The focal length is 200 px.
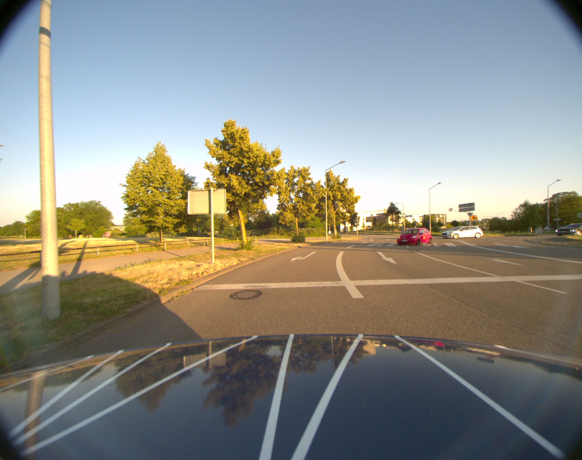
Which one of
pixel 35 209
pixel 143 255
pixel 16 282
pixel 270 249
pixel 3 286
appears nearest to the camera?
pixel 35 209

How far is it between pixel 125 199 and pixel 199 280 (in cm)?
1432

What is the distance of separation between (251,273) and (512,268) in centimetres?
942

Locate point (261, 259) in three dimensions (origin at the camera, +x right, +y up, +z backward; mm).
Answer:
(-1719, -1569, -11614)

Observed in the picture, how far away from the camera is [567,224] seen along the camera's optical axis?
78.5m

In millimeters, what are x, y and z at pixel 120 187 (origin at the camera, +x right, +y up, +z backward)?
(-14113, 3689, -16750)

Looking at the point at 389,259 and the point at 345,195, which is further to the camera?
the point at 345,195

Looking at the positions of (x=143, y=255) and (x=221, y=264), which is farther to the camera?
(x=143, y=255)

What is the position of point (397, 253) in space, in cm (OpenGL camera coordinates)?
(626, -125, -1213)

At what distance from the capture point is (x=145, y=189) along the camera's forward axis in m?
17.0

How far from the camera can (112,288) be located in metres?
5.99

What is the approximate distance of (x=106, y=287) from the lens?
6098mm

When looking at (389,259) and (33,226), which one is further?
(389,259)

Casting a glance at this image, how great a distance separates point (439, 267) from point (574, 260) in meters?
5.62

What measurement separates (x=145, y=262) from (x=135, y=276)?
14.0ft

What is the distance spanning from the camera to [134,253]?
14275mm

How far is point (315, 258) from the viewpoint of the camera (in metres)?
11.1

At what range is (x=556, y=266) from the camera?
7.18m

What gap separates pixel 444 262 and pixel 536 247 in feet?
32.1

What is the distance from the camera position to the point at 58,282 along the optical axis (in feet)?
23.2

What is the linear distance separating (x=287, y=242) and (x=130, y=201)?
16.5 metres

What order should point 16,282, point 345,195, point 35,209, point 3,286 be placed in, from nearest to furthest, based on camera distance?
point 35,209 < point 3,286 < point 16,282 < point 345,195

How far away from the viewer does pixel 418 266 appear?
26.5 feet
